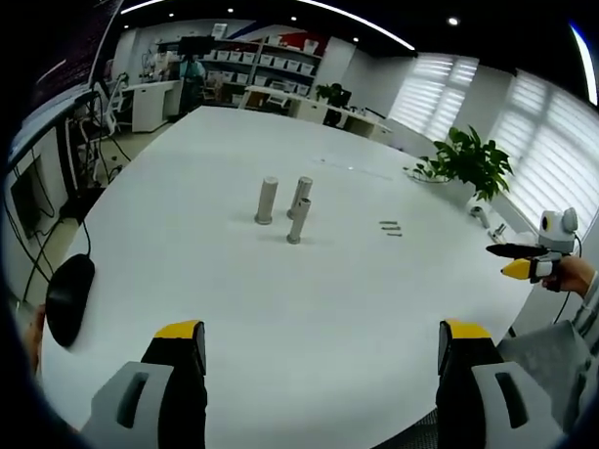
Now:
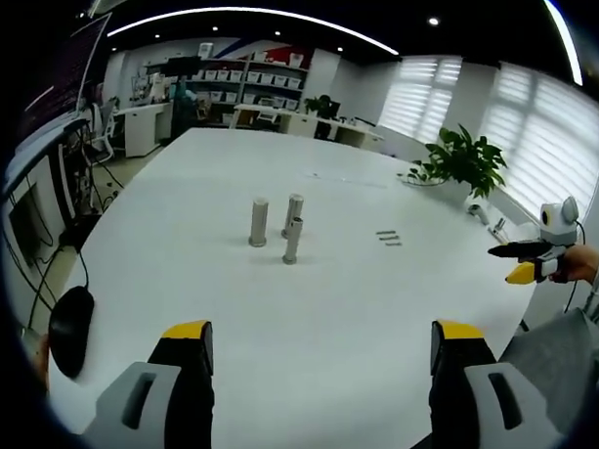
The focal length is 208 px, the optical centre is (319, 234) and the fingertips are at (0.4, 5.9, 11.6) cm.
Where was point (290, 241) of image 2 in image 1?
[296, 221]
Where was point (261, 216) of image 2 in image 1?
[269, 195]
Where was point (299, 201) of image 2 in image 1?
[308, 183]
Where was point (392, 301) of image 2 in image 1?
[392, 291]
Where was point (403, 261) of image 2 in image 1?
[404, 253]
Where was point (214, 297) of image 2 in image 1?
[217, 272]
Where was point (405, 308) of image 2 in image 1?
[404, 299]
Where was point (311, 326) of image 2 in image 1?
[311, 306]
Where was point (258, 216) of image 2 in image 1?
[266, 195]
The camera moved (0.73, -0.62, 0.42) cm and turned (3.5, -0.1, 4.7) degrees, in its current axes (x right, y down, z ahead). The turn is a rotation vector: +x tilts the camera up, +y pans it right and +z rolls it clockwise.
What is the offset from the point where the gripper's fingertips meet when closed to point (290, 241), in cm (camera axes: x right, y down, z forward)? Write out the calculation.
In image 1: (296, 221)
Lens distortion: small
Without the rotation = (296, 221) rotated by (-3.5, 0.1, -4.7) degrees = (296, 236)
Shift in x = 296 - 290 = 6 px, too small to triangulate
Estimated depth: about 25.6 cm
Right of the camera = (x - centre x) * depth / focal length = (290 - 319) * 25.6 / 208 = -3.6 cm
Down from the camera = (y - centre y) * depth / focal length = (241 - 234) * 25.6 / 208 = 0.9 cm
Offset = (right, down, depth) - fingertips = (-3.6, 0.9, 25.6) - (0.4, 5.9, 11.6) = (-4.0, -5.0, 14.0) cm
Is that point where the fingertips would close? no
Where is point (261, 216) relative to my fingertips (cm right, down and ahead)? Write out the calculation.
In image 1: (269, 195)
Lens distortion: small
Without the rotation = (269, 195) rotated by (-3.5, 0.1, -4.7) degrees = (267, 212)
Shift in x = 267 - 261 = 6 px, too small to triangulate
Estimated depth: about 25.6 cm
Right of the camera: about -7.3 cm
Down from the camera: about -2.2 cm
Offset = (right, down, depth) - fingertips = (-7.3, -2.2, 25.6) - (0.4, 5.9, 11.6) = (-7.7, -8.1, 14.0) cm
Is that point where the fingertips would close? no
